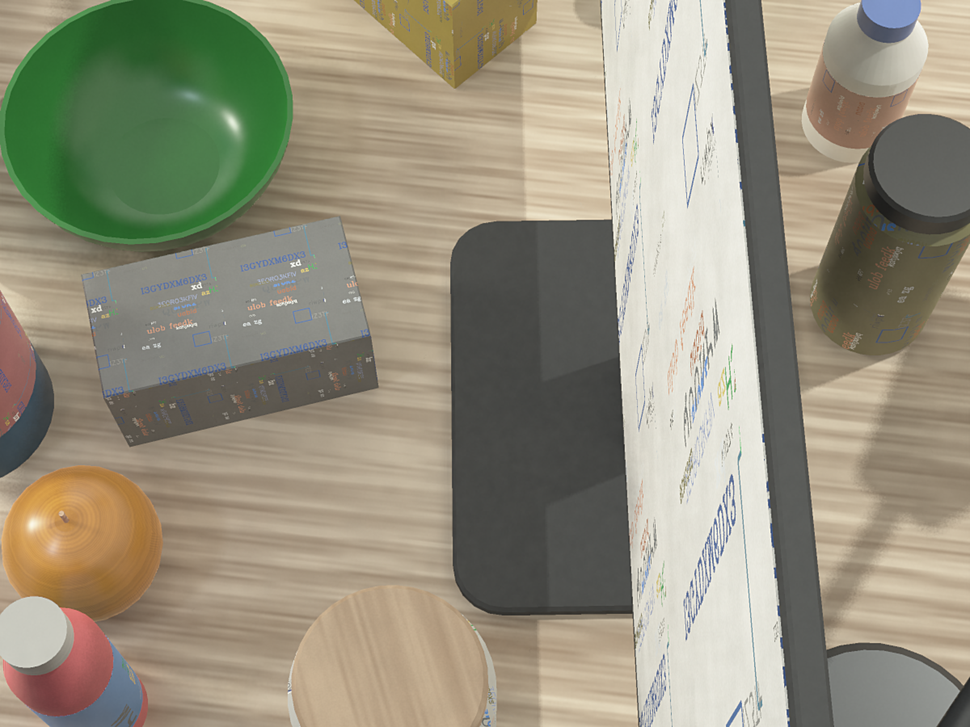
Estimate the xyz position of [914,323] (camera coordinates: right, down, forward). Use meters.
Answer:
(0.220, -0.020, 0.865)

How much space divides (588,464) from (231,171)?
26.2 cm

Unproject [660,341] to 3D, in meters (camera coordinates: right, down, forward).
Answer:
(0.064, -0.008, 0.614)

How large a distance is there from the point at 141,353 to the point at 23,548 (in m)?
0.110

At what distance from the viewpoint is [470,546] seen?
84.6 centimetres

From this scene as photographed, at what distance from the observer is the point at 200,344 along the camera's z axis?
830 millimetres

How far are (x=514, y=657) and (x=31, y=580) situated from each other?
235mm

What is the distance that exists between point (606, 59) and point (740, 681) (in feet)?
1.535

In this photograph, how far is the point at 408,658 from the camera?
2.245ft

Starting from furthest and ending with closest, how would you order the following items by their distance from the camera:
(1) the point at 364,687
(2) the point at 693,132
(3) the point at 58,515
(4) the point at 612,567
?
1. (4) the point at 612,567
2. (3) the point at 58,515
3. (1) the point at 364,687
4. (2) the point at 693,132

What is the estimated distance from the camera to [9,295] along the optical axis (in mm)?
915

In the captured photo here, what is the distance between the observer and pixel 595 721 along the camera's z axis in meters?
0.820

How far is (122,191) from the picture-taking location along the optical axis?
0.937 meters

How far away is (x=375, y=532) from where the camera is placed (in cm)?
86.0

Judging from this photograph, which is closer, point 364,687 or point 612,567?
point 364,687

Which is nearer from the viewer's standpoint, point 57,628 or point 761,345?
point 761,345

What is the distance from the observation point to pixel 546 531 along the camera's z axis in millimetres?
849
